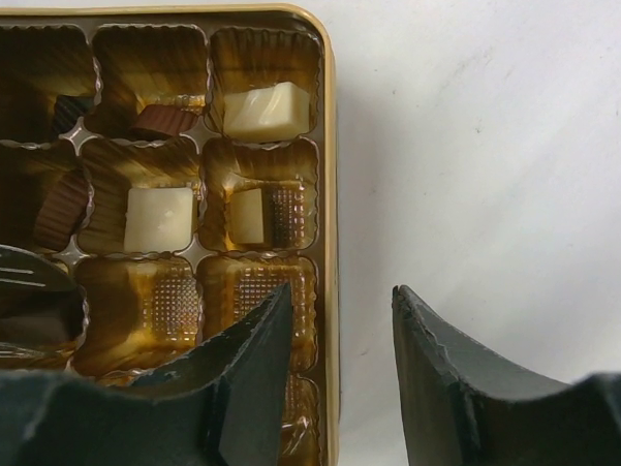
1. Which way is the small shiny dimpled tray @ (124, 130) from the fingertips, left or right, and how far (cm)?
Should be 8.7 cm to the left.
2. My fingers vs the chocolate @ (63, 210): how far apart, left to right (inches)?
Something like 4.5 in to the left.
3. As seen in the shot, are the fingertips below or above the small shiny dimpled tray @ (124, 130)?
In the shot, the fingertips are below the small shiny dimpled tray @ (124, 130).
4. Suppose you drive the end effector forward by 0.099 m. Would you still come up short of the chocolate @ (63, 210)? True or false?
false
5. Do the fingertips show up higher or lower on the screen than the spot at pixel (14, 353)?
In the camera image, the fingertips appear higher than the spot at pixel (14, 353).
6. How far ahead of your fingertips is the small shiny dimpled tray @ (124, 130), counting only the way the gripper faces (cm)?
Estimated 6.6 cm.
